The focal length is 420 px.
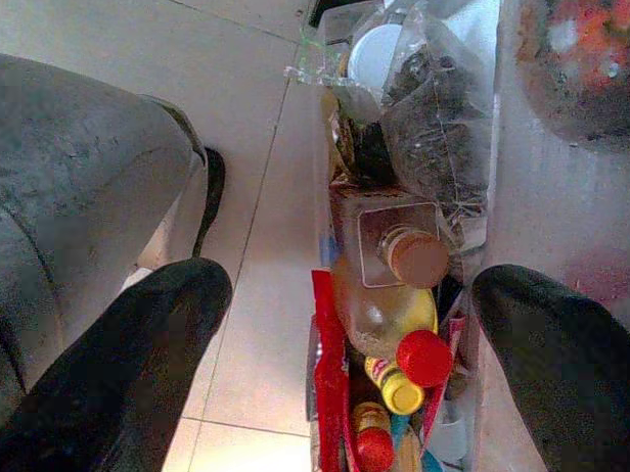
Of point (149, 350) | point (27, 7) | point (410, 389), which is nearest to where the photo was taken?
point (149, 350)

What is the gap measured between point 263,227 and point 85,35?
338mm

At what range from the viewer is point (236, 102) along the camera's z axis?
1.870 ft

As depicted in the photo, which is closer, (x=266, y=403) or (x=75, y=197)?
(x=75, y=197)

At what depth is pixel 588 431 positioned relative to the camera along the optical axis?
6.7 cm

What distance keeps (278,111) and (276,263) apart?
22.2cm

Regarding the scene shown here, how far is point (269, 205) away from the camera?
2.010 ft

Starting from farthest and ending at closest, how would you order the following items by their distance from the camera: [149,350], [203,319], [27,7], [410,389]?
[27,7] → [410,389] → [203,319] → [149,350]

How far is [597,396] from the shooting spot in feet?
0.215

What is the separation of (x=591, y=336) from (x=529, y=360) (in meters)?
0.015

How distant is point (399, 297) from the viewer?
0.906 feet

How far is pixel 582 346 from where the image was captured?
68mm

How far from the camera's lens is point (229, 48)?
54.8 cm

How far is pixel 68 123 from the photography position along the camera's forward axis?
0.394ft

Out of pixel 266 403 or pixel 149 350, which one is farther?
pixel 266 403

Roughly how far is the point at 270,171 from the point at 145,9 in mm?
260

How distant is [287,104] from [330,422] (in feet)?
1.351

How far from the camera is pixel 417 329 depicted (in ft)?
0.898

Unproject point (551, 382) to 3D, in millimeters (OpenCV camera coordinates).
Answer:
(43, 26, 74)

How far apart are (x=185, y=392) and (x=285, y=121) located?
21.18 inches

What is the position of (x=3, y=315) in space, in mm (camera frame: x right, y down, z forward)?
(-68, 17, 90)

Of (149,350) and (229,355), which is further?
(229,355)

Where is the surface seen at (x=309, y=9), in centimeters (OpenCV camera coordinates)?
(-0.8, -30.2, 54.2)
